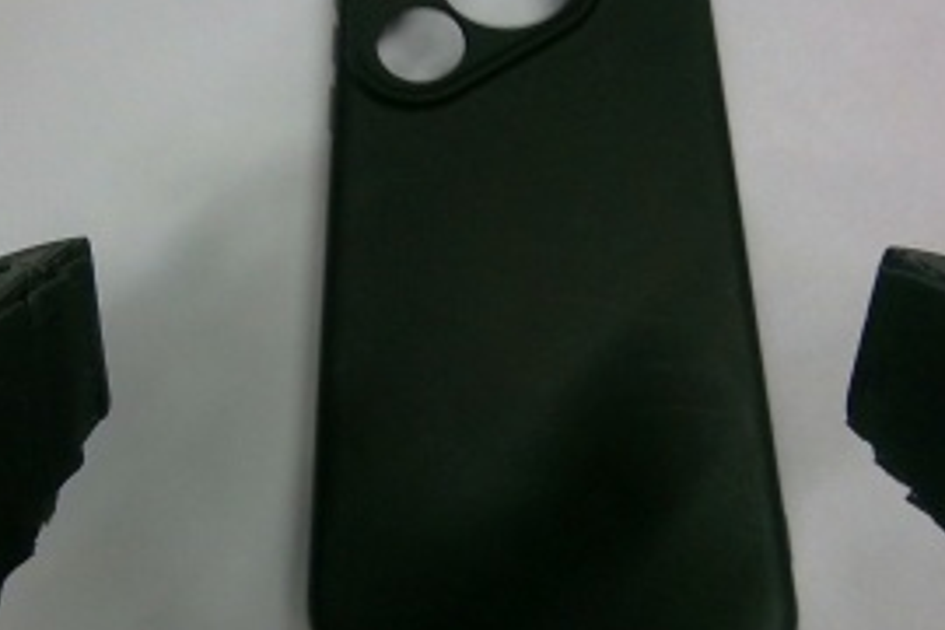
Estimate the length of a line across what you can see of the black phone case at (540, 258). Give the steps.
True span ≈ 7.4 cm
Edges: (330, 258), (743, 258)
Span in the image = 743 - 330 = 413 px
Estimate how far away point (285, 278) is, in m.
0.15
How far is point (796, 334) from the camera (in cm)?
13.9
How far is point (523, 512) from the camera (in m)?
0.12
